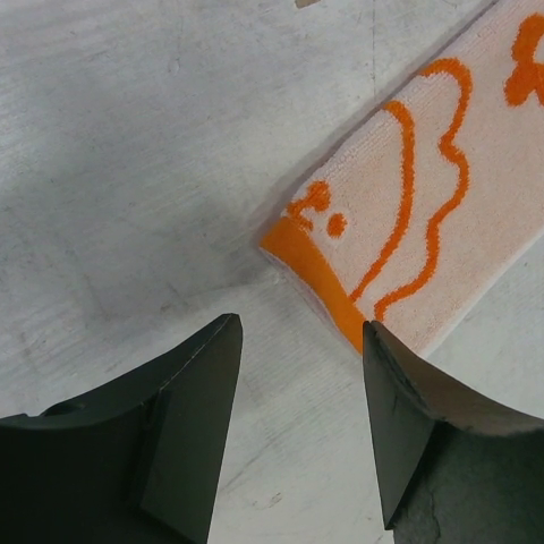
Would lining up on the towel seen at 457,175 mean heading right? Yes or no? yes
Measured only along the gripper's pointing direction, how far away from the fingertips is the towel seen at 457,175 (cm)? around 8.9 cm
